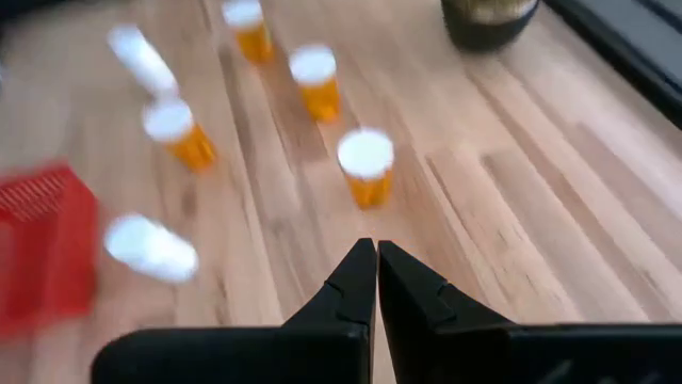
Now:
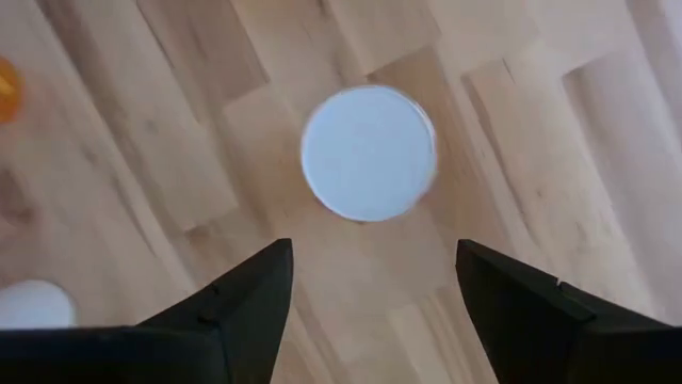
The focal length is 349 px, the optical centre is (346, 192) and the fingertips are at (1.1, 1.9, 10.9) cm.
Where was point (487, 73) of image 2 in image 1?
[439, 154]
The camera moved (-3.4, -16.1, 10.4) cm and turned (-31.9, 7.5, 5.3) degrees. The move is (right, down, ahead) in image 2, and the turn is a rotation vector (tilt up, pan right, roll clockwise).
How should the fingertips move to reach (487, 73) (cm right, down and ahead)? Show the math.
Same point in image 1: (439, 154)
Lens distortion: small
With the camera's turn undone = (439, 154) rotated by (31.9, -7.5, -5.3) degrees = (393, -86)
Disparity in y = -86 - 73 = -159 px
Pixels from centre = -86 - 192 = -278 px
Depth = (focal length * move down - pixels from centre * move ahead) / disparity = (349 * (-16.1) - (-278) * 10.4) / (-159) = (-5618.9 - (-2891.2)) / (-159) = -2727.7 / (-159) = 17.2 cm
Right of the camera = (x - centre x) * depth / focal length = (487 - 346) * 17.2 / 349 = 6.9 cm
Down from the camera = (y - centre y) * depth / focal length = (73 - 192) * 17.2 / 349 = -5.9 cm
Offset = (right, down, depth) - fingertips = (6.9, -5.9, 17.2) - (1.1, 1.9, 10.9) = (5.8, -7.8, 6.3) cm
Between the fingers? no
